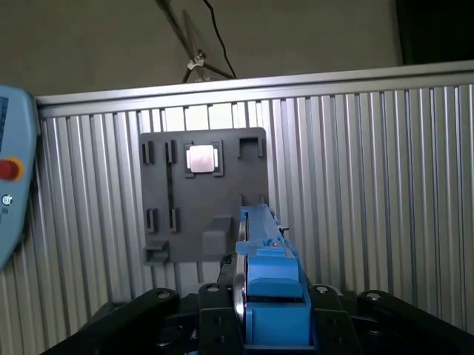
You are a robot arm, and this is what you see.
Depth to the grey tray, please.
Answer:
47.6 centimetres
Depth to the square chip, please.
Answer:
45.6 centimetres
Is the grey tray small enough across to fit a 40 centimetres opening? Answer yes or no.
Answer:
yes
Any idea how far the square chip at (202, 159) is from the grey tray at (204, 214)?
Answer:
9.2 centimetres
